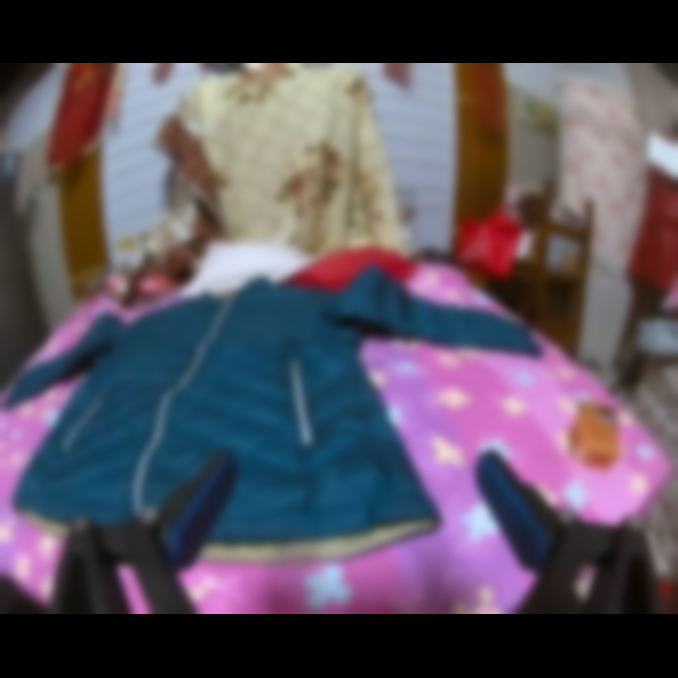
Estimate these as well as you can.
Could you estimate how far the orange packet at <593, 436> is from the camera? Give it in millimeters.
238

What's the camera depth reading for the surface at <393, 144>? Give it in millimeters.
1125

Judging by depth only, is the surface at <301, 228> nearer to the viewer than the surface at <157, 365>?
No

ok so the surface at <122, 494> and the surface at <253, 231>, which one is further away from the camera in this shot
surface at <253, 231>

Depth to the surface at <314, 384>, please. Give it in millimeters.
369

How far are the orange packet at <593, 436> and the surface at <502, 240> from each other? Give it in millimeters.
1090

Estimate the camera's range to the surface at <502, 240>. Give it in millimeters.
1078

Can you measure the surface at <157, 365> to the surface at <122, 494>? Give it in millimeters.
259

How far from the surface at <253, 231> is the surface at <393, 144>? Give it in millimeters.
777

